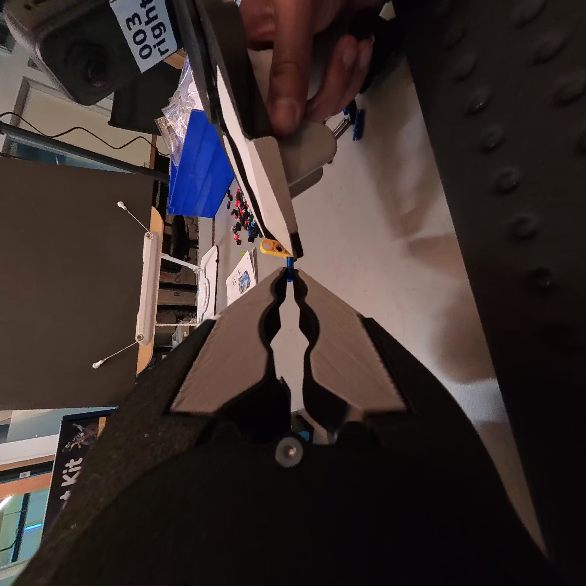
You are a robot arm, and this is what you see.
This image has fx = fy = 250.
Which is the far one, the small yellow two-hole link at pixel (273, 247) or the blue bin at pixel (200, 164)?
The blue bin is further.

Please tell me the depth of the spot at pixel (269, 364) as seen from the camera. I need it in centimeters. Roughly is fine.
About 8cm.

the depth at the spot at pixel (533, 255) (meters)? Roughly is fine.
That's 0.09m.

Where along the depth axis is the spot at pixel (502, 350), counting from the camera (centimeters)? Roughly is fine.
Around 10cm.

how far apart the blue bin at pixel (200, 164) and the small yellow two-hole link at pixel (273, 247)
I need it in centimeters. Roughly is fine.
~39cm

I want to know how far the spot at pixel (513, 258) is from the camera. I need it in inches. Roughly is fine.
The spot at pixel (513, 258) sits about 4in away.

